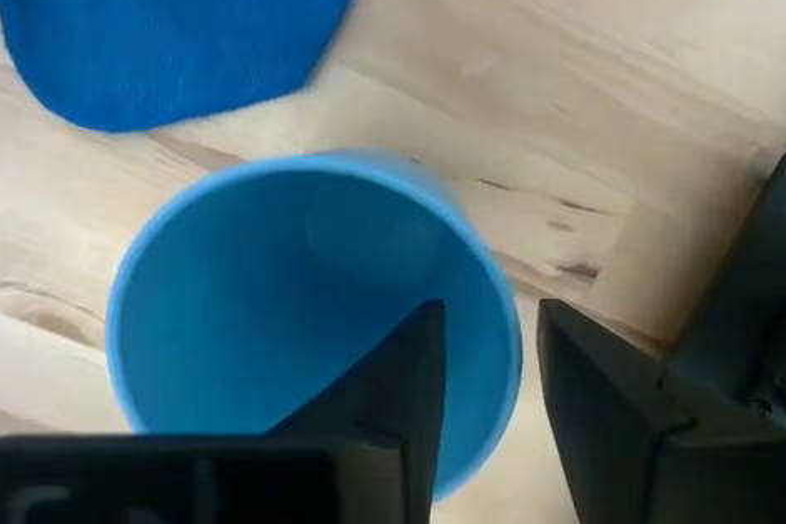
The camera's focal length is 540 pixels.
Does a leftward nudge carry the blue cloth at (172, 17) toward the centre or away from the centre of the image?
away from the centre
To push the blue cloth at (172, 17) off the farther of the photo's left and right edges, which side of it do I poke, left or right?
left
